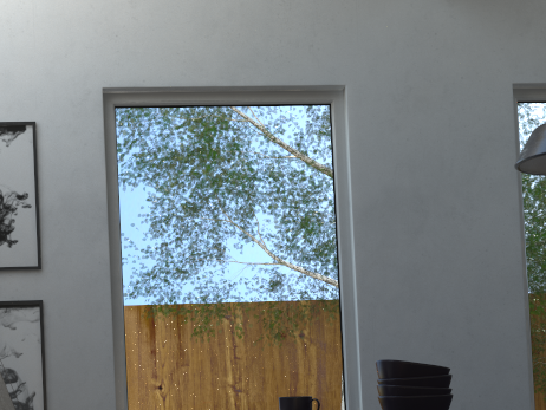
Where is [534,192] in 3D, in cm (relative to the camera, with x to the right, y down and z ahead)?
(109, -4, 443)

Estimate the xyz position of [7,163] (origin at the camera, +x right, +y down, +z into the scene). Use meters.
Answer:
(-1.03, -0.16, 4.03)

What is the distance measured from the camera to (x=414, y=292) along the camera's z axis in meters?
4.21

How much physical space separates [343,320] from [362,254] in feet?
0.92

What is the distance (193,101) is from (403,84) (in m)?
0.86

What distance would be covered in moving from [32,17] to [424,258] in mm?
1826

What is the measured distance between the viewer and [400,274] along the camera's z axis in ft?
13.8

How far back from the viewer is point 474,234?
14.1 feet

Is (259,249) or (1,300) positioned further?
(259,249)

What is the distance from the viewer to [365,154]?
4.27 meters

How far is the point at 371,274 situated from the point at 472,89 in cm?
88

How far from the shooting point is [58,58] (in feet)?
13.6

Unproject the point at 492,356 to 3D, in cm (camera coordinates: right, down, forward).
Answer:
(88, 62, 421)

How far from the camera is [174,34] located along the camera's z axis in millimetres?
4230

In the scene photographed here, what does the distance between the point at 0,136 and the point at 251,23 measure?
3.63ft

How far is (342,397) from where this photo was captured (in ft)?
13.7

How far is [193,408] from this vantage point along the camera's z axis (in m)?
4.08

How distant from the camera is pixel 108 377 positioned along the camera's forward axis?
3962 mm

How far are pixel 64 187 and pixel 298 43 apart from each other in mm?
1115
